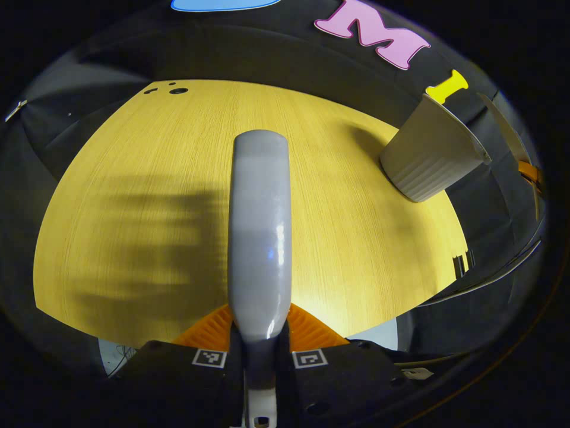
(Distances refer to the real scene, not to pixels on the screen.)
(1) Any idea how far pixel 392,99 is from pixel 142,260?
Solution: Approx. 80.3 centimetres.
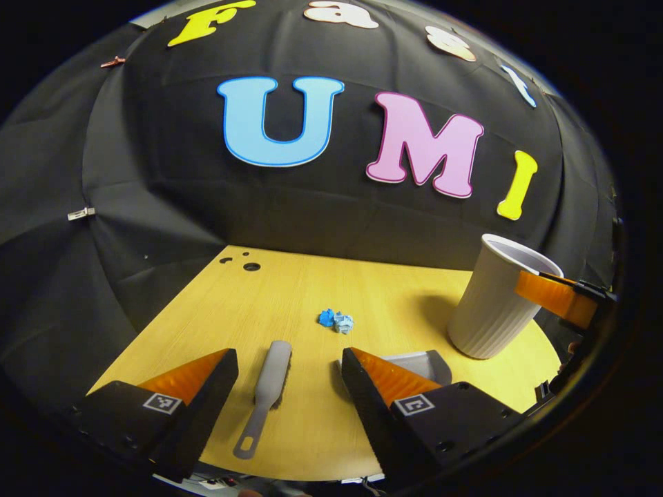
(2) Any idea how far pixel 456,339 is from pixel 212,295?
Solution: Approx. 61.1 centimetres.
